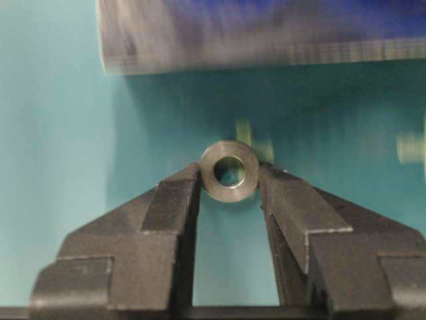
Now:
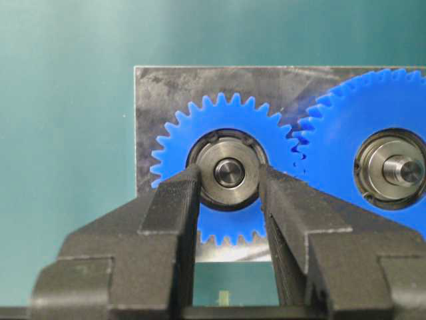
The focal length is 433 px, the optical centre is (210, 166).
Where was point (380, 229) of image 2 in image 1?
on the gripper
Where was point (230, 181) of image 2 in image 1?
moved
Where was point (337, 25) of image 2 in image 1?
out of view
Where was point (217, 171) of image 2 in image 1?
moved
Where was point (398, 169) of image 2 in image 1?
out of view
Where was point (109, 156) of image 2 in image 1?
out of view
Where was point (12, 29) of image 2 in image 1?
out of view
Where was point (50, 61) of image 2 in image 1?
out of view
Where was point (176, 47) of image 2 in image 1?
out of view
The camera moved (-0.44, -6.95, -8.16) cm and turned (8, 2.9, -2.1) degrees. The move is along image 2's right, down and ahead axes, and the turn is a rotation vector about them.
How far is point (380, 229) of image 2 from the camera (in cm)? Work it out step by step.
Same point in image 1: it moves with the camera, so can't triangulate
Depth: about 9.2 cm
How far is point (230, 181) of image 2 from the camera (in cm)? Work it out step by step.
Same point in image 1: it moved, so can't triangulate
Depth: about 16.8 cm
